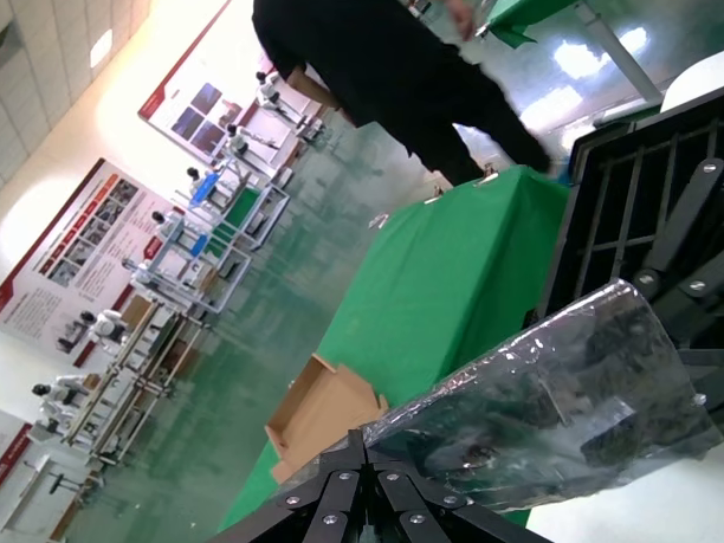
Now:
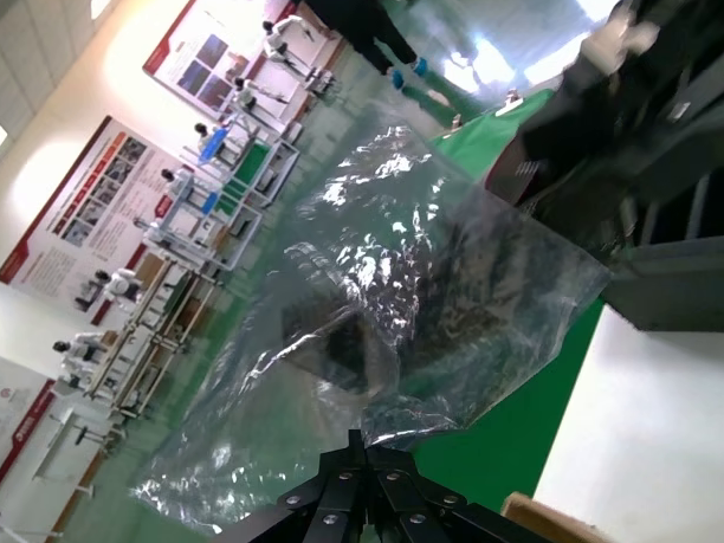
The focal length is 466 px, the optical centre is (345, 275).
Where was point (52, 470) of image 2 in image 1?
[23, 522]
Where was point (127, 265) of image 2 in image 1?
[113, 306]
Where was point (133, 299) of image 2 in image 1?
[117, 341]
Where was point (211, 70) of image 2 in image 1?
[204, 116]
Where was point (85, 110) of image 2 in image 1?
[79, 152]
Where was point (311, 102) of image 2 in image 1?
[302, 148]
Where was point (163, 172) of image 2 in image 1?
[154, 214]
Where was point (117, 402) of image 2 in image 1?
[96, 448]
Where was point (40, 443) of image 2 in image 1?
[12, 492]
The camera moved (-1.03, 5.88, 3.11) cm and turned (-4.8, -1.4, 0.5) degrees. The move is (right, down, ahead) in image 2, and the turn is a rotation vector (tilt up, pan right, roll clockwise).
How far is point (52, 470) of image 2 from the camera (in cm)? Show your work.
Match in image 1: (23, 522)
Lens distortion: small
With the camera's turn undone = (23, 522) rotated by (4.8, 1.4, -0.5) degrees = (54, 473)
Disparity in y = 473 - 470 = 3 px, too small to triangulate
Depth by eye ~ 705.6 cm
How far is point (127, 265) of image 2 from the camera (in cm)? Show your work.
Match in image 1: (113, 306)
Lens distortion: small
With the camera's turn undone = (113, 306) rotated by (4.8, 1.4, -0.5) degrees = (128, 269)
Disparity in y = 269 - 265 = 4 px, too small to triangulate
Depth by eye ~ 779.3 cm
